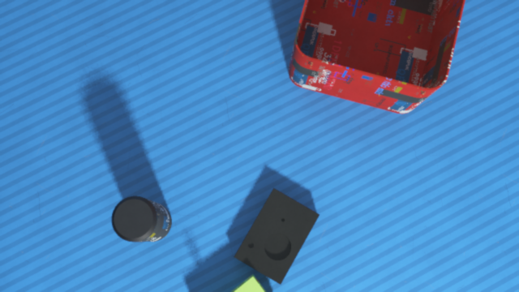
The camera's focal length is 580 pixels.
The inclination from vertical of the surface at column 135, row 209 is 90°.
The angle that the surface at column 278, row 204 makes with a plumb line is 90°.
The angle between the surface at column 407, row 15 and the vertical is 90°.
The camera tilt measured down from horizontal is 81°.
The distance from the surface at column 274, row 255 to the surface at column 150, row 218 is 8 inches.
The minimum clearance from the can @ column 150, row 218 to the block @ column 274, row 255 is 4 inches.
